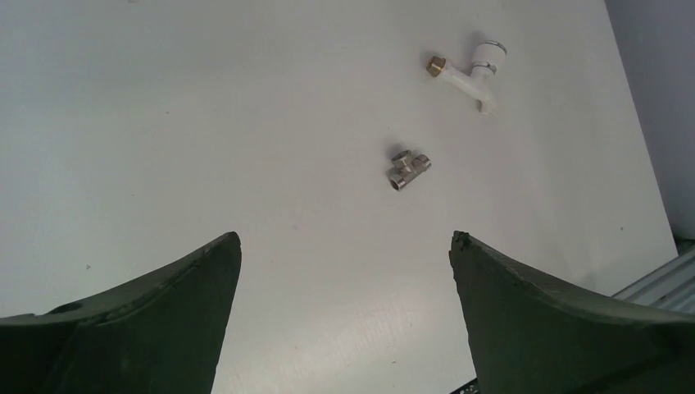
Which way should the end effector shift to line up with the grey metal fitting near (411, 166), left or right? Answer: right
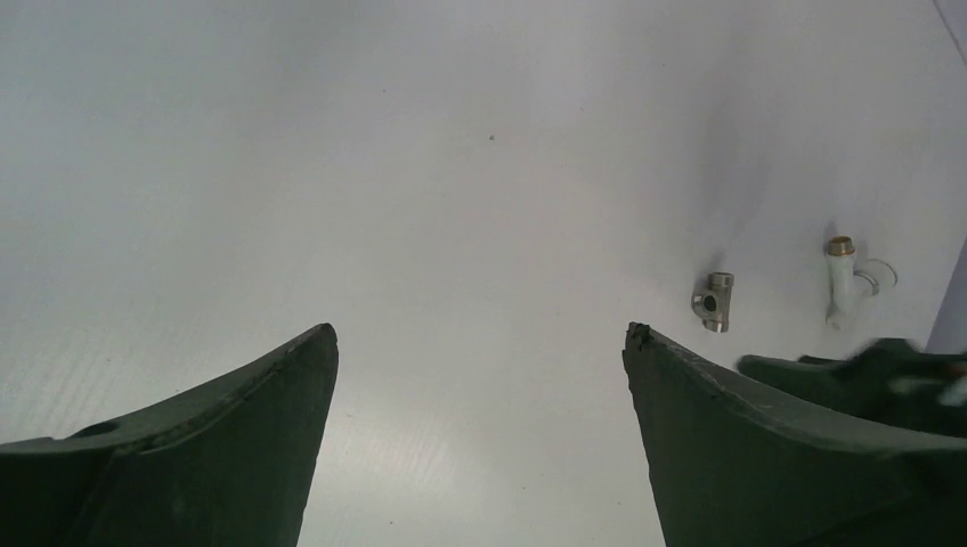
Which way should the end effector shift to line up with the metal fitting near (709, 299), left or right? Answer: right
